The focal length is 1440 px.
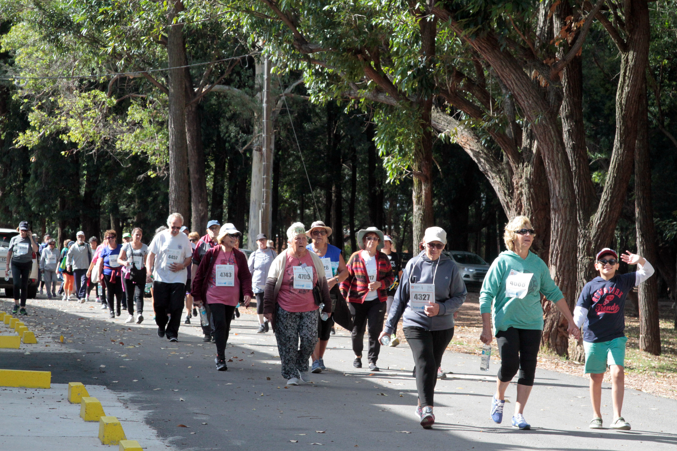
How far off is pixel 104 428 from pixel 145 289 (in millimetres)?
24373

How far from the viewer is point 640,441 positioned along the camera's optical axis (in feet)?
38.6

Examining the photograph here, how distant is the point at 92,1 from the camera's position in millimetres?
37656

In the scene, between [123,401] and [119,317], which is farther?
[119,317]

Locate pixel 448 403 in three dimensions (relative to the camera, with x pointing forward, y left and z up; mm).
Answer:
(14648, -1111, -1803)

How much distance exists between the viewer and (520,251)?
12383 mm

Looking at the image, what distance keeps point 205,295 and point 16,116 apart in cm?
5568

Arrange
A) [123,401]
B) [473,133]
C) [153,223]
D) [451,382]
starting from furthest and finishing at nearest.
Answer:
[153,223] > [473,133] > [451,382] > [123,401]

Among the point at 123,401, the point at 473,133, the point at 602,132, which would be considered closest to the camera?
the point at 123,401

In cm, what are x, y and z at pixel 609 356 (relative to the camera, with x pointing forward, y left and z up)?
(1252, -235, -114)

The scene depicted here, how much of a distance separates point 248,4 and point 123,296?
43.7ft

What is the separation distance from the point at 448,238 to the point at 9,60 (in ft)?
70.9

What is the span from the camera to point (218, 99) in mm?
55531

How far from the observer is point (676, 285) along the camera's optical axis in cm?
4012

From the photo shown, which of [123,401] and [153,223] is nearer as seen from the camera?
[123,401]

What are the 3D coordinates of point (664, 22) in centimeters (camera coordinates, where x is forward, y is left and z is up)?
(3170, -715, 446)

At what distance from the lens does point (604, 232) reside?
22.8 meters

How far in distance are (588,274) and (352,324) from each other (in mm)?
5433

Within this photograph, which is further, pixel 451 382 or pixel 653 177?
pixel 653 177

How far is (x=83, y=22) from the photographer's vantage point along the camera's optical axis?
134 feet

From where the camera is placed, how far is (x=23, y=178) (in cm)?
7519

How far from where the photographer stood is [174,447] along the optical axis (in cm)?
1037

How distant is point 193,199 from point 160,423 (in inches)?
1369
